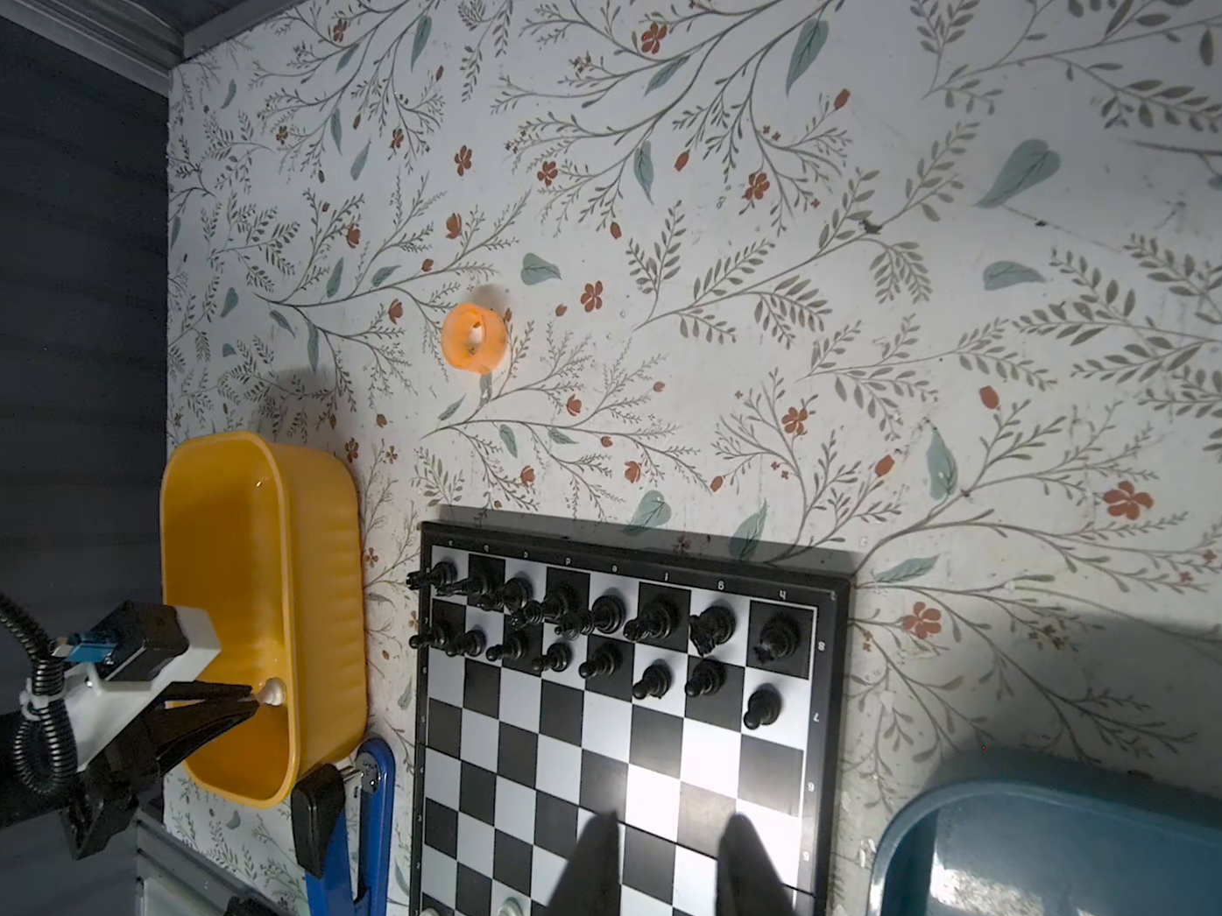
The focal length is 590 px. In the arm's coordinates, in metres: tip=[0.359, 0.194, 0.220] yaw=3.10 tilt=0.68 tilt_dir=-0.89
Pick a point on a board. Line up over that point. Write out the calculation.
Board: at (545, 750)
Where the gripper would land: (872, 635)
Offset right in the picture ≈ -0.185 m
Offset up in the picture ≈ -0.077 m
Picture right, in the arm's axes = (cos(yaw), sin(yaw)) = (cos(3.10), sin(3.10)) = (-0.999, 0.042)
Picture up, in the arm's axes = (-sin(yaw), cos(yaw)) = (-0.042, -0.999)
Move = offset right × picture right + offset up × picture up = -0.185 × (-0.999, 0.042) + (-0.077) × (-0.042, -0.999) = (0.188, 0.069) m
Target = tip + move = (0.359, 0.194) + (0.188, 0.069) = (0.547, 0.263) m
Distance to move = √(0.188² + 0.069²) = 0.200 m
Lined up before the move (within 0.02 m)? 0.200 ≥ 0.02, so no
